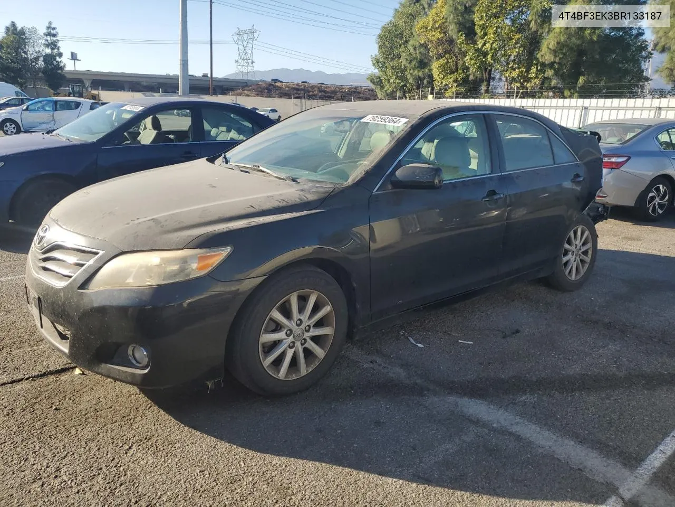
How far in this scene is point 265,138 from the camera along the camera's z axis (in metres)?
4.56

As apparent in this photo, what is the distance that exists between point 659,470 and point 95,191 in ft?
11.5

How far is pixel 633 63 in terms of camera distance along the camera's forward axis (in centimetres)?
2892

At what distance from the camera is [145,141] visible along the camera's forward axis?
6.77 metres

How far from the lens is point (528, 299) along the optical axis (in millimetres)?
5066

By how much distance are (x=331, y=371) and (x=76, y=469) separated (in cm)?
155

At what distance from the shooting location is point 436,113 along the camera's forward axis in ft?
13.1

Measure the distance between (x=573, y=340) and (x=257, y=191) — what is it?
8.48 ft

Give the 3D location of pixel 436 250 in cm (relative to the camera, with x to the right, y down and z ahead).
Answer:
(67, -2, 380)

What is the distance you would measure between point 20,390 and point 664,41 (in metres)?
34.2

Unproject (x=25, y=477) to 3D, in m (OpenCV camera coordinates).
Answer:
(-1.37, 0.98, 2.49)

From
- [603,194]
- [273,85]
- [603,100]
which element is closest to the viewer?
[603,194]

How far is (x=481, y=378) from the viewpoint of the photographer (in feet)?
11.7

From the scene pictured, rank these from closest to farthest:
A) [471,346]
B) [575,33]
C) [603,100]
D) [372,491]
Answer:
1. [372,491]
2. [471,346]
3. [603,100]
4. [575,33]

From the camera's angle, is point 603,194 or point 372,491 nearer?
point 372,491

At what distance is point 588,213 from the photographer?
18.0 feet

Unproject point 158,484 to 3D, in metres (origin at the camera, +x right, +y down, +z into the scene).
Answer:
(-0.78, 1.01, 2.48)

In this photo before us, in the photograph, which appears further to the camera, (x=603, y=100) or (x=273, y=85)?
(x=273, y=85)

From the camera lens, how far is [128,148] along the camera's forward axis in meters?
6.63

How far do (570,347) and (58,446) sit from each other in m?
3.32

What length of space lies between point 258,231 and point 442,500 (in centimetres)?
156

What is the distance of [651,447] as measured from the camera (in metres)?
2.90

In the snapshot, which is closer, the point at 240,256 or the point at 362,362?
the point at 240,256
